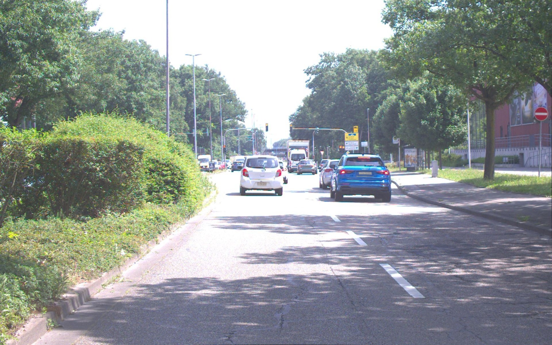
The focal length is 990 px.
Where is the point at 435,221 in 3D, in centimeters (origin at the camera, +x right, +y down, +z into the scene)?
(368, 119, 2244)

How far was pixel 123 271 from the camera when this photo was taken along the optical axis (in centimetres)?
1196

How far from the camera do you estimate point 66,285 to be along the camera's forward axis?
926 cm

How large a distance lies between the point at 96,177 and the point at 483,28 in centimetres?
1954

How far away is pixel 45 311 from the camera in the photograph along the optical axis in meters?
8.48

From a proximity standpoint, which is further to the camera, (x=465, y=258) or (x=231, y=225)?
(x=231, y=225)

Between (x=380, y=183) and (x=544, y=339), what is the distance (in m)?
23.2

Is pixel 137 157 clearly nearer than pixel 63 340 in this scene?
No

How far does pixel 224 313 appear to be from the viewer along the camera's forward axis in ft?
30.8

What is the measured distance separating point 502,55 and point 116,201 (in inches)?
827

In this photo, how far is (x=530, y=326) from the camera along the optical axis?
8.88 meters

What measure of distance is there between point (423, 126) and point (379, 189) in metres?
48.5

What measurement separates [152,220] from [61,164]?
1958mm

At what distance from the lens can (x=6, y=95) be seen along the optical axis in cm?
5679

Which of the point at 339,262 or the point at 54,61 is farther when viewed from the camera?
the point at 54,61

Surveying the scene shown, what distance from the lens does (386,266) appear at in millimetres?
13238

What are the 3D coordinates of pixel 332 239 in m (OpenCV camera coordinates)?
(1.04, 1.24, 17.63)

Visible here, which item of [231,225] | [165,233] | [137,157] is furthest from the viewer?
[231,225]

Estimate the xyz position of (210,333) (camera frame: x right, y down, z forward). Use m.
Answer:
(-0.53, 1.37, 8.30)

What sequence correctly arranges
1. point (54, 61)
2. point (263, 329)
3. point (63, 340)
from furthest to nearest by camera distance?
point (54, 61)
point (263, 329)
point (63, 340)

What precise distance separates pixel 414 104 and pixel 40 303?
71.9 m

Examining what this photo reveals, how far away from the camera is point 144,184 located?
60.3 ft

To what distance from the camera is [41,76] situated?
191ft
